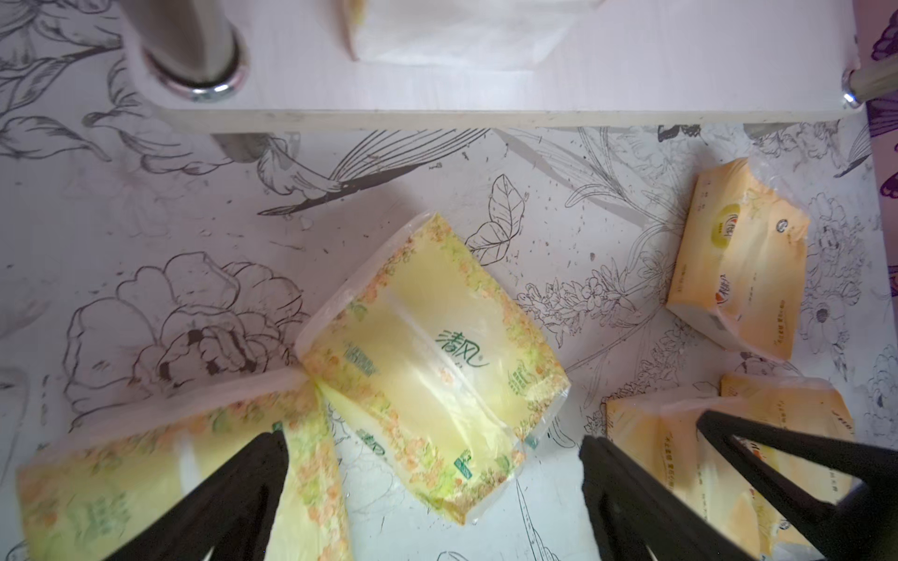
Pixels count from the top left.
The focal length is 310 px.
> Please report the distance between the fingertips and the pale yellow pack at (x=427, y=360).
1: 6.6 cm
2: 1.8 cm
3: 3.4 cm
1
